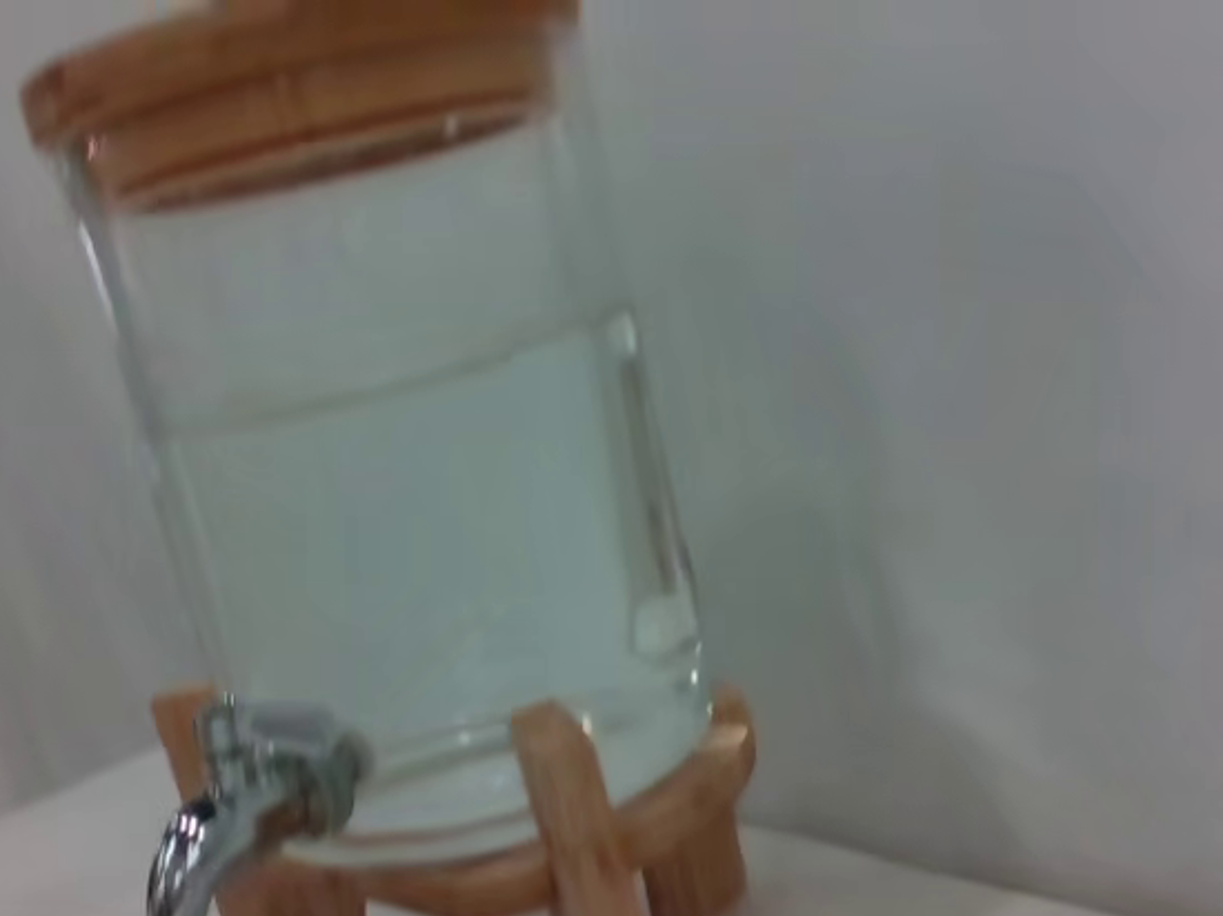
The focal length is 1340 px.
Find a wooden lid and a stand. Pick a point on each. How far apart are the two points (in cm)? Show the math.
Wooden lid: pixel (236, 98), depth ≈ 31.5 cm
Stand: pixel (285, 910), depth ≈ 46.1 cm
Offset in the image plane ≈ 22.9 cm
Depth offset = 46.1 - 31.5 = 14.6 cm
Total distance = √(offset in the image plane² + depth offset²) = √(22.9² + 14.6²) = 27.2 cm
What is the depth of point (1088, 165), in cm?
38.8
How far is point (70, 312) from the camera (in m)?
0.907
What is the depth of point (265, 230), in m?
0.332
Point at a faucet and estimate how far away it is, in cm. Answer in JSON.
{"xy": [285, 768], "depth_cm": 36.1}
